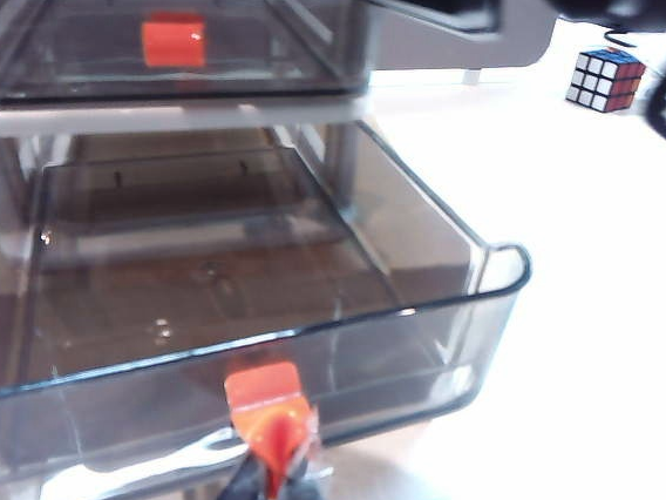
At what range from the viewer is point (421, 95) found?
0.687 m

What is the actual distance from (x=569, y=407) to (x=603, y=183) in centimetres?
30.7

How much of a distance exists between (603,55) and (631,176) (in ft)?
0.750

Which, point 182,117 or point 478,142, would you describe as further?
point 478,142

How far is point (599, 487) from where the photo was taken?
23.3 cm

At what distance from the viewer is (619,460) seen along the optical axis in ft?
0.804

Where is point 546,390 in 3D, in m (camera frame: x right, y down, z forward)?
(0.111, 0.073, 0.278)

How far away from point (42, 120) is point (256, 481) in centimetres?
13.1

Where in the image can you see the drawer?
(174, 46)

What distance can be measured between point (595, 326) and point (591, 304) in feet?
0.075

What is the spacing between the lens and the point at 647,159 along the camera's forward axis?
56.5 cm

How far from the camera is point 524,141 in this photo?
57.8 cm

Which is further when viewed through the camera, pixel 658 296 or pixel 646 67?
pixel 646 67

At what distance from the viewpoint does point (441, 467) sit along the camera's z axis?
235 mm

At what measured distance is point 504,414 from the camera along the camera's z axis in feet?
0.862

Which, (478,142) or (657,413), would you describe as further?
(478,142)

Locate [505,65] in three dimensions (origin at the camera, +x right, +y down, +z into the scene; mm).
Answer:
(227, -243, 705)

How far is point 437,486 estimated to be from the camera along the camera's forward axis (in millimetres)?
227
